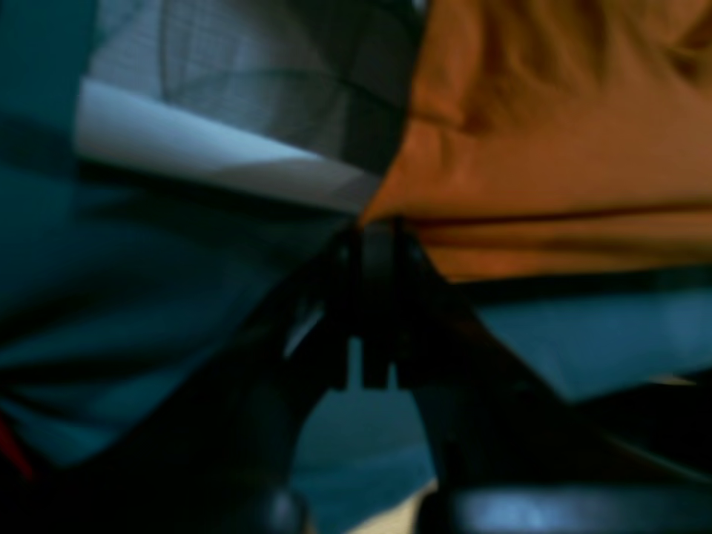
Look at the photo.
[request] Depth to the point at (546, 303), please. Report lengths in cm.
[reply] about 20.7 centimetres
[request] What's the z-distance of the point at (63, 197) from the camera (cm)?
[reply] about 11.6 centimetres
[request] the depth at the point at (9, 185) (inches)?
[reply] about 4.3 inches
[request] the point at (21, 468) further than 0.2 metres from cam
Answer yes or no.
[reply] no
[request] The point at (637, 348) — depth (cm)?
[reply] about 24.4 centimetres
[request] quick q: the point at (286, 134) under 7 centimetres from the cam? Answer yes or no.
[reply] no
